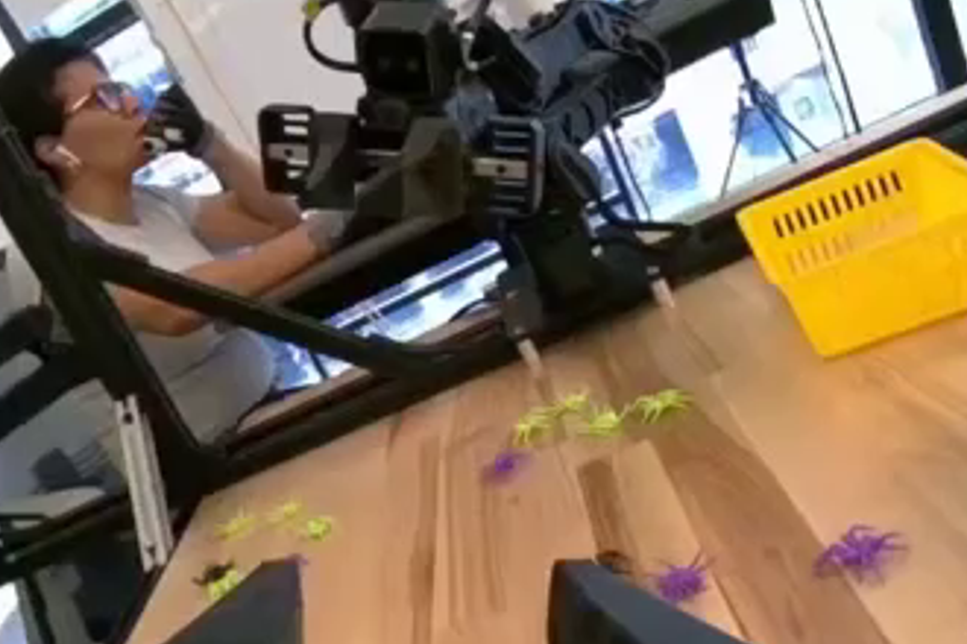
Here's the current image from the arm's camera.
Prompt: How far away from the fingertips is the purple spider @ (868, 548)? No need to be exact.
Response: roughly 33 cm

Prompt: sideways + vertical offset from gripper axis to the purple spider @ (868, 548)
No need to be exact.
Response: right: 19 cm / down: 12 cm

